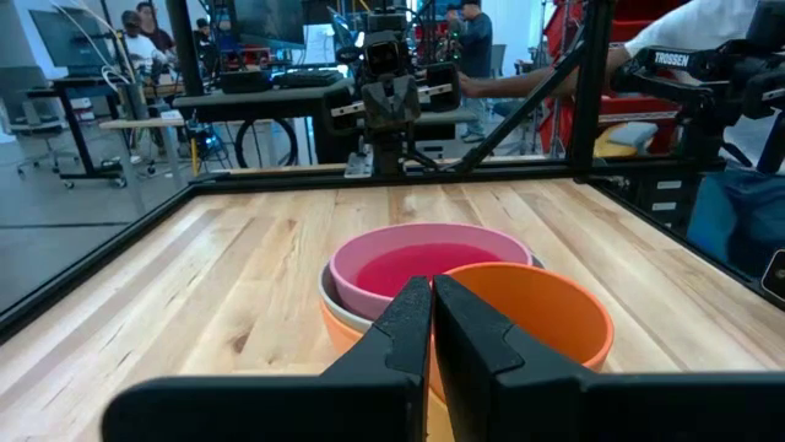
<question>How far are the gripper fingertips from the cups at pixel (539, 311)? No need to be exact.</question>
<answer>11 centimeters</answer>
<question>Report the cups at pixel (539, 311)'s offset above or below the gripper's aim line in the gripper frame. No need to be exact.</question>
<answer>down by 5 centimeters</answer>
